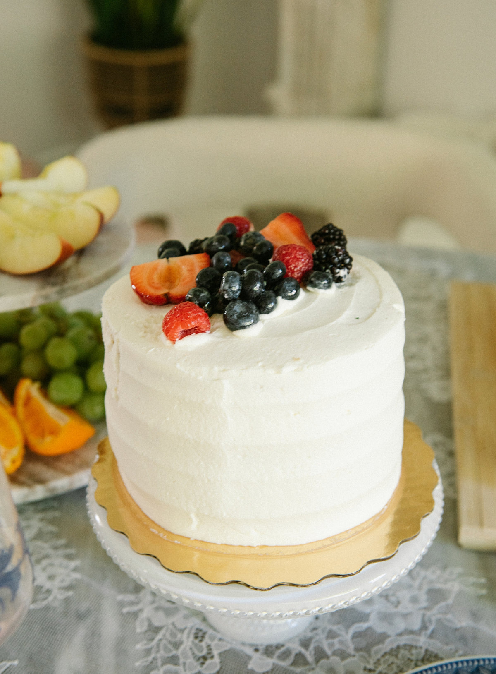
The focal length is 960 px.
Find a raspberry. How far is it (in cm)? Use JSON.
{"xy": [185, 321], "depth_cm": 45.0}
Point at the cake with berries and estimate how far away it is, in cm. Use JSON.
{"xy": [256, 383], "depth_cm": 44.1}
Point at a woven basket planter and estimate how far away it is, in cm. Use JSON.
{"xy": [137, 82], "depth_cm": 169.6}
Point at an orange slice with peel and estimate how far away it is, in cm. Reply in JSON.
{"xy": [48, 422], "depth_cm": 58.4}
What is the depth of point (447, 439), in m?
0.630
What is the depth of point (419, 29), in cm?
143.6
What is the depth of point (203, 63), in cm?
206.6
